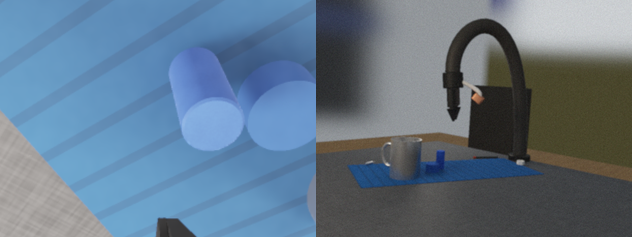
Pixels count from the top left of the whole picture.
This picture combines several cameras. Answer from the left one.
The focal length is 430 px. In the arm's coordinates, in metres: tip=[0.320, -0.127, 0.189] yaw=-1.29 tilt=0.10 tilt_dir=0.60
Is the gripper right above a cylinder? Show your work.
Cylinder: at (205, 100)
Spot straight below the gripper: (91, 13)
Offset right in the picture ≈ 0.051 m
Offset up in the picture ≈ -0.019 m
Picture right, in the arm's axes = (cos(yaw), sin(yaw)) = (cos(-1.29), sin(-1.29)) = (0.277, -0.961)
Picture up, in the arm's axes = (-sin(yaw), cos(yaw)) = (0.961, 0.277)
Move = offset right × picture right + offset up × picture up = 0.051 × (0.277, -0.961) + (-0.019) × (0.961, 0.277) = (-0.004, -0.054) m
Target = tip + move = (0.320, -0.127) + (-0.004, -0.054) = (0.316, -0.181) m
Distance to move = √((-0.004)² + (-0.054)²) = 0.054 m
Lined up (within 0.02 m)? 0.054 ≥ 0.02, so no
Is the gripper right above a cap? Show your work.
Cap: at (283, 106)
Spot straight below the gripper: (91, 13)
Offset right in the picture ≈ 0.100 m
Offset up in the picture ≈ -0.039 m
Picture right, in the arm's axes = (cos(yaw), sin(yaw)) = (cos(-1.29), sin(-1.29)) = (0.277, -0.961)
Picture up, in the arm's axes = (-sin(yaw), cos(yaw)) = (0.961, 0.277)
Move = offset right × picture right + offset up × picture up = 0.100 × (0.277, -0.961) + (-0.039) × (0.961, 0.277) = (-0.010, -0.107) m
Target = tip + move = (0.320, -0.127) + (-0.010, -0.107) = (0.310, -0.234) m
Distance to move = √((-0.010)² + (-0.107)²) = 0.107 m
Lined up (within 0.02 m)? 0.107 ≥ 0.02, so no
